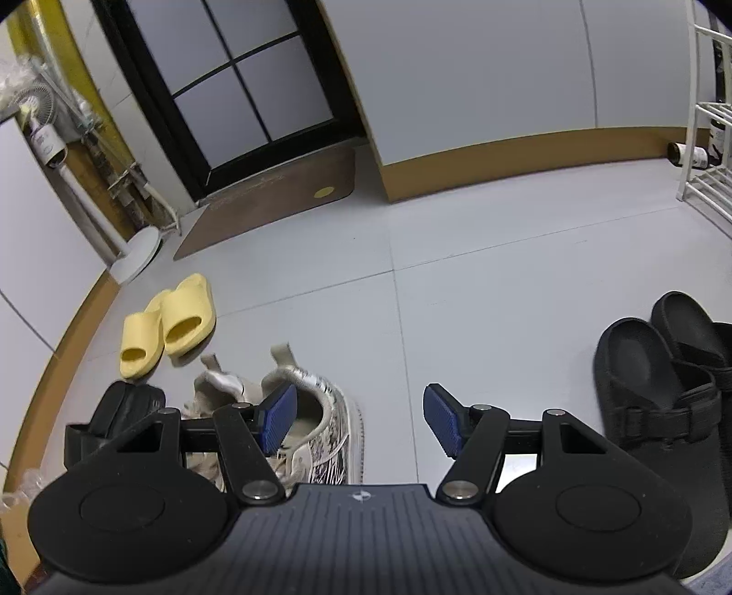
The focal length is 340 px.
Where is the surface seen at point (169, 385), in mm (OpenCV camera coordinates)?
(-343, 135, 521)

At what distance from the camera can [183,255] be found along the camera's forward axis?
891 millimetres

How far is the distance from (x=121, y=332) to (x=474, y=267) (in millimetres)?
850

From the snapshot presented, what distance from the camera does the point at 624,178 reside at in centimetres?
53.2

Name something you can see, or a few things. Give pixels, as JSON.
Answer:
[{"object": "white wire rack", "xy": [708, 174]}]

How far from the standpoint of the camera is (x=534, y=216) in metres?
0.53

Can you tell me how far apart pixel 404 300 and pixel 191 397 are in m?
0.37

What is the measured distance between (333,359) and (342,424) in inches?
6.13

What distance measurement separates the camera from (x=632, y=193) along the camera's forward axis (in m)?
0.49

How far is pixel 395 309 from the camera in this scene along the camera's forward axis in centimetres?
48.5

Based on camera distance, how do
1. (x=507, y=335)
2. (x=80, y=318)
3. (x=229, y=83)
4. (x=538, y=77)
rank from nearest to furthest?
(x=507, y=335) < (x=538, y=77) < (x=80, y=318) < (x=229, y=83)

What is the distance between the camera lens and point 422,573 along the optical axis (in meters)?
0.04

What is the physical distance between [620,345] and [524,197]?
1.259 ft

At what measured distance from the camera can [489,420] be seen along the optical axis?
87 millimetres

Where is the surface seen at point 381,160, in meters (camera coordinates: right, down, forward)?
(0.035, -0.290, 0.620)

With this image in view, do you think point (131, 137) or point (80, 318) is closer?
point (80, 318)

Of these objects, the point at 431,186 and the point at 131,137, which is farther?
the point at 131,137

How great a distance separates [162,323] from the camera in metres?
0.62
